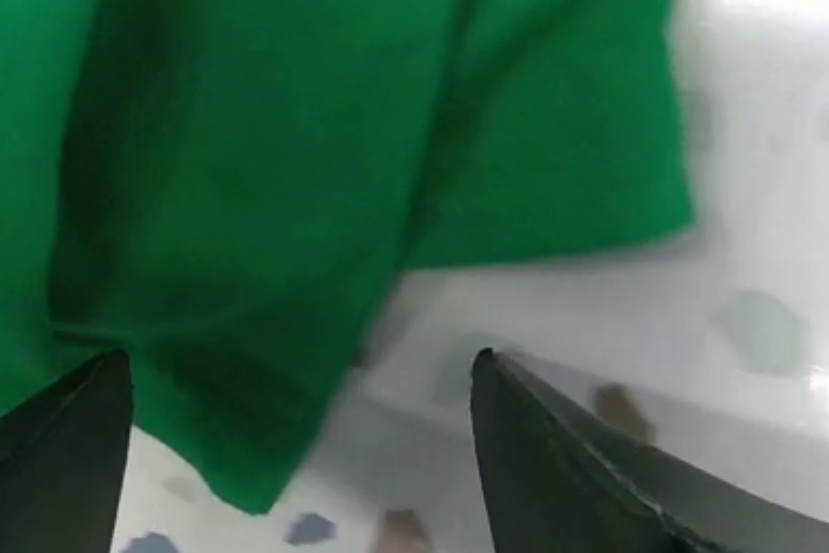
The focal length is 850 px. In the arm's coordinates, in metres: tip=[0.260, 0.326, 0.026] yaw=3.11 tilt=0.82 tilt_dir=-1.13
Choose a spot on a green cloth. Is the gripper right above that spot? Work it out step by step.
Green cloth: at (48, 55)
Going straight down, the gripper lands at: (314, 368)
Error right in the image ≈ -0.016 m
Error up in the image ≈ 0.052 m
Image right, in the arm's axes = (cos(yaw), sin(yaw)) = (cos(3.11), sin(3.11)) = (-1.000, 0.032)
Image up, in the arm's axes = (-sin(yaw), cos(yaw)) = (-0.032, -1.000)
Move = error right × image right + error up × image up = -0.016 × (-1.000, 0.032) + 0.052 × (-0.032, -1.000) = (0.014, -0.053) m
Target = tip + move = (0.260, 0.326) + (0.014, -0.053) = (0.274, 0.273) m
Distance to move = √(0.014² + (-0.053)²) = 0.055 m
Lined up (within 0.02 m)? 0.055 ≥ 0.02, so no
